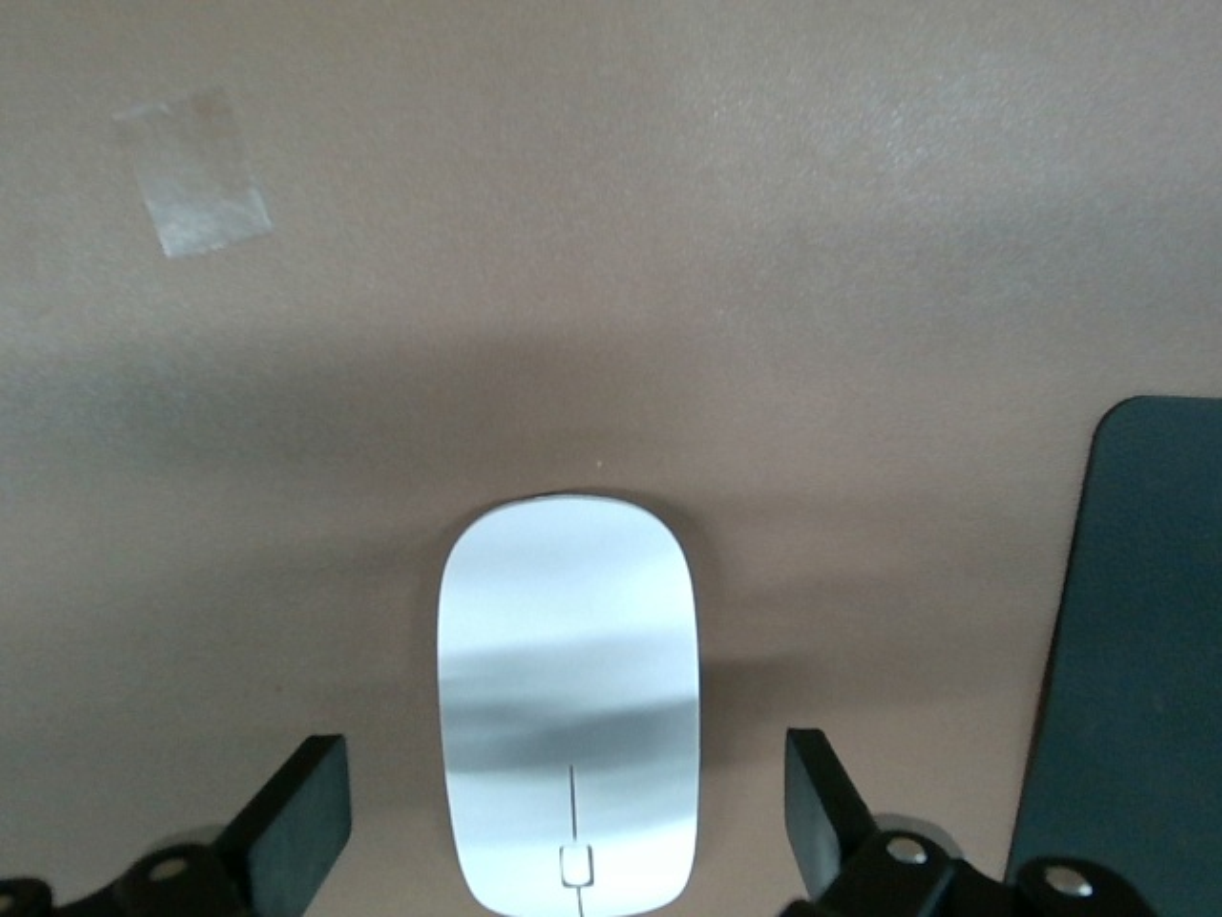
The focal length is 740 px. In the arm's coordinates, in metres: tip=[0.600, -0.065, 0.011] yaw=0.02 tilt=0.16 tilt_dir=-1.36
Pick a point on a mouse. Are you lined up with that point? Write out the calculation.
Mouse: pixel (568, 709)
Spot straight below the gripper: (571, 728)
Gap right in the picture ≈ -0.001 m
Gap up in the picture ≈ 0.005 m
Picture right, in the arm's axes = (cos(yaw), sin(yaw)) = (cos(0.02), sin(0.02)) = (1.000, 0.020)
Picture up, in the arm's axes = (-sin(yaw), cos(yaw)) = (-0.020, 1.000)
Move = gap right × picture right + gap up × picture up = -0.001 × (1.000, 0.020) + 0.005 × (-0.020, 1.000) = (-0.001, 0.005) m
Target = tip + move = (0.600, -0.065) + (-0.001, 0.005) = (0.599, -0.060) m
Distance to move = √((-0.001)² + 0.005²) = 0.005 m
Lined up (within 0.02 m)? 0.005 < 0.02, so yes
